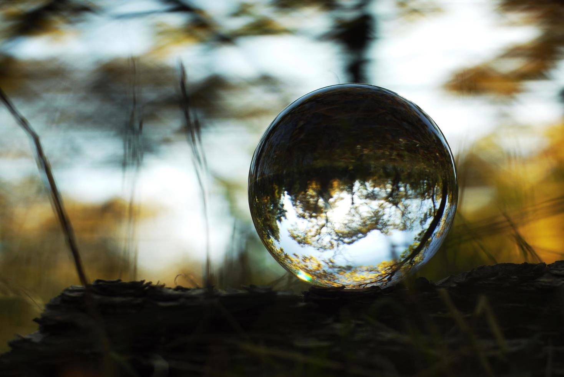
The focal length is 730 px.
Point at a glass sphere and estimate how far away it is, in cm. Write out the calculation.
Position in the image: (352, 187)
Edges: (249, 193), (455, 180)
Size in pixels = √((455 − 249)² + (193 − 180)²) = 206 px
Physical size ≈ 8.0 cm
Distance = focal length × physical size ÷ size in pixels = 730 × 8.0 ÷ 206 = 28.3 cm
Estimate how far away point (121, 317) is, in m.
0.24
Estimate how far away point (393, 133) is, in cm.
28.1
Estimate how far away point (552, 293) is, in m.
0.26
